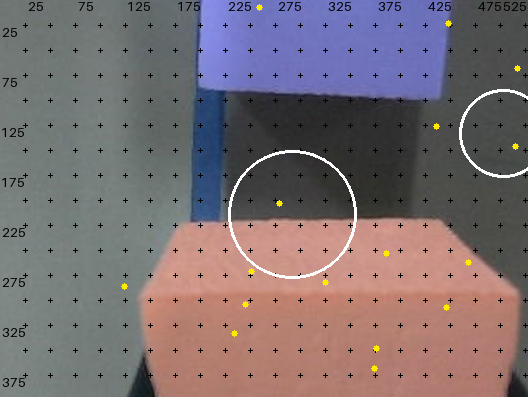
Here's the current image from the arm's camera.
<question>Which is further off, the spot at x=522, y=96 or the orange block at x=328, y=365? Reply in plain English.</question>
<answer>Of the two, the spot at x=522, y=96 and the orange block at x=328, y=365, the farther is the spot at x=522, y=96.</answer>
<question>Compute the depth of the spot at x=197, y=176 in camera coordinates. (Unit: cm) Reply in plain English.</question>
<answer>The distance from the camera to the spot at x=197, y=176 comes out to 23.5 centimeters.</answer>
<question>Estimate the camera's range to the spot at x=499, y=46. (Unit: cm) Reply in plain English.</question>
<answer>The spot at x=499, y=46 lies at roughly 22.7 centimeters from the camera.</answer>
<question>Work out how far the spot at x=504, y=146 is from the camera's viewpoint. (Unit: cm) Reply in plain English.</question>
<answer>The distance from the camera to the spot at x=504, y=146 is 23.1 centimeters.</answer>
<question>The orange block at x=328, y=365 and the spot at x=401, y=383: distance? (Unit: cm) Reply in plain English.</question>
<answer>The straight-line distance between the orange block at x=328, y=365 and the spot at x=401, y=383 is 1.2 centimeters.</answer>
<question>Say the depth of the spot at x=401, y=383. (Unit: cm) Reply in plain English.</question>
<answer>Along the camera's viewing axis, the spot at x=401, y=383 is 12.3 centimeters out.</answer>
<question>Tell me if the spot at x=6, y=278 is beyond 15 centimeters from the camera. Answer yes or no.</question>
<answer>Yes</answer>
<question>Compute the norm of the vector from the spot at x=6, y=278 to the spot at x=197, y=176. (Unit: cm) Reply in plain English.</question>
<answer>The vector from the spot at x=6, y=278 to the spot at x=197, y=176 has a length of 7.1 centimeters.</answer>
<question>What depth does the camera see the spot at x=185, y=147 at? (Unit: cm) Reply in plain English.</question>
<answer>From the lens, the spot at x=185, y=147 is about 23.4 centimeters away.</answer>
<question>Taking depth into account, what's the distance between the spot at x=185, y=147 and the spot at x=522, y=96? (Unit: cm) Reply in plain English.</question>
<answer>The spot at x=185, y=147 and the spot at x=522, y=96 sit about 10.5 centimeters from each other.</answer>
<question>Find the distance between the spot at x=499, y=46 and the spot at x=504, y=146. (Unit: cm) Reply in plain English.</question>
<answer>The vector from the spot at x=499, y=46 to the spot at x=504, y=146 has a length of 3.1 centimeters.</answer>
